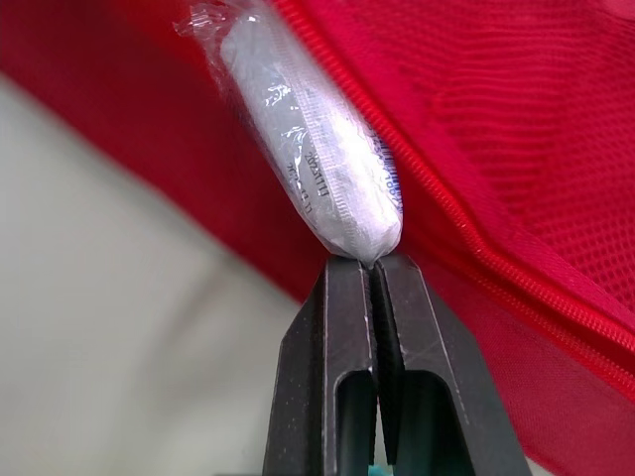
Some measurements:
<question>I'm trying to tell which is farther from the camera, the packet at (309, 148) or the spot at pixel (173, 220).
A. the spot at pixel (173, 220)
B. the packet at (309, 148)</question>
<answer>A</answer>
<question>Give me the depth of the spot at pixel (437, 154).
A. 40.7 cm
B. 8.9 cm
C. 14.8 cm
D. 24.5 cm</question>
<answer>B</answer>
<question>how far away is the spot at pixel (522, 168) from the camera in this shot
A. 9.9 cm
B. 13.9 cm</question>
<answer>A</answer>
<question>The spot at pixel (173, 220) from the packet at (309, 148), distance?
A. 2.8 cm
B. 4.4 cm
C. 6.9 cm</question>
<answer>B</answer>
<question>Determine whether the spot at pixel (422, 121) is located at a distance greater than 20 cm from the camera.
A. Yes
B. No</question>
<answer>B</answer>
